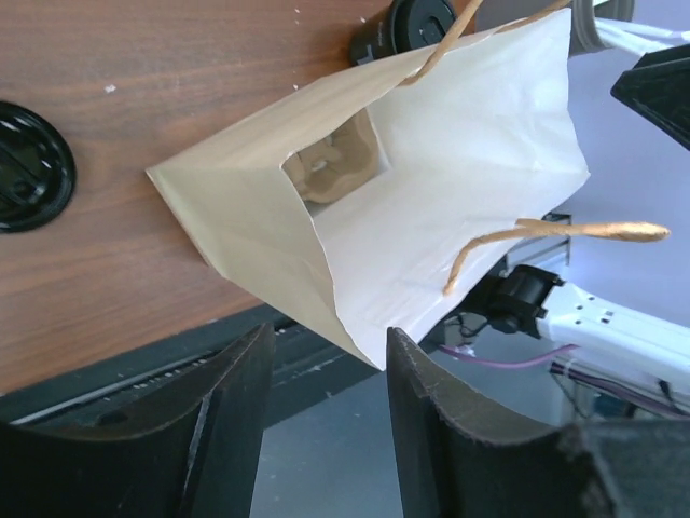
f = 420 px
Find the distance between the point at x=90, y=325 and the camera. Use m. about 0.370 m
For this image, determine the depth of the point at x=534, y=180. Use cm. about 29.9 cm
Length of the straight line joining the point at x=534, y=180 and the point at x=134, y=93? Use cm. about 33.3 cm
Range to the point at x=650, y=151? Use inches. about 25.6 in
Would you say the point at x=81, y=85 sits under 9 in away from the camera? nope
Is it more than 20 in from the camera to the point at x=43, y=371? nope
